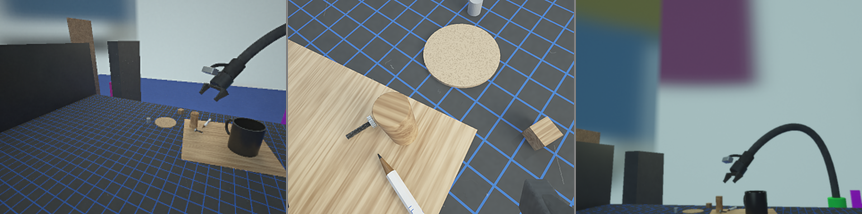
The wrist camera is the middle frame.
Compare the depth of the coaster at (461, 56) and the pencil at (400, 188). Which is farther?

the coaster

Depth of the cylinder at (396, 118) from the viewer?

approximately 6.1 in

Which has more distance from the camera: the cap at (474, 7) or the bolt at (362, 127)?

the cap

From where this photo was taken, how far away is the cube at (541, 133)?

approximately 7.5 in

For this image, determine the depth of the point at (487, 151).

approximately 8.2 in

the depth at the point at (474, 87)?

approximately 9.3 in

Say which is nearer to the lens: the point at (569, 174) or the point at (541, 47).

the point at (569, 174)

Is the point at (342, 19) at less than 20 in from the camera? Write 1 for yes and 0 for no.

1

